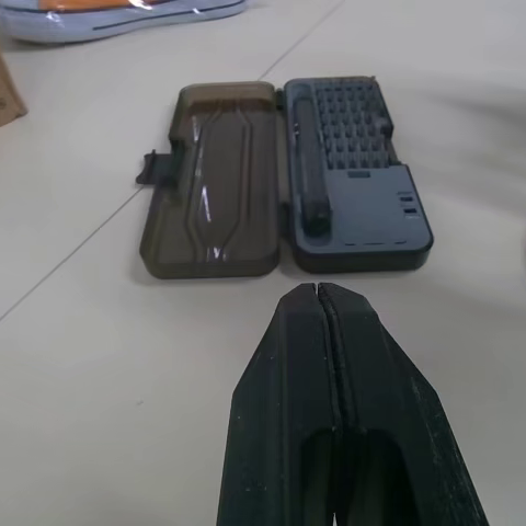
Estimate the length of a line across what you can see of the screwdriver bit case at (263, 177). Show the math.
Actual size: about 18.1 cm
Edge pixels: (139, 183), (409, 172)
Size in pixels = sqrt((409 - 139)^2 + (183 - 172)^2) = 270 px
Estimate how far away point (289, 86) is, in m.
0.350
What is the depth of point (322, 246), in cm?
24.0
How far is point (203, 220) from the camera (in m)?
0.271
